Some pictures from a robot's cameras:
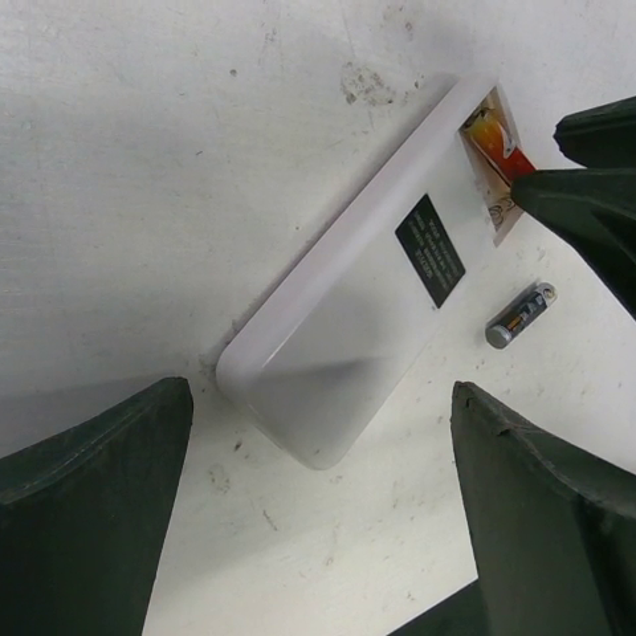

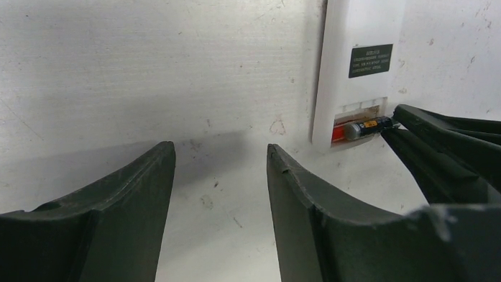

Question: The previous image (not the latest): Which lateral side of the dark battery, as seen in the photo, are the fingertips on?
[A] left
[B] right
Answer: [A]

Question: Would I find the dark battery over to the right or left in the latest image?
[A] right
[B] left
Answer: [A]

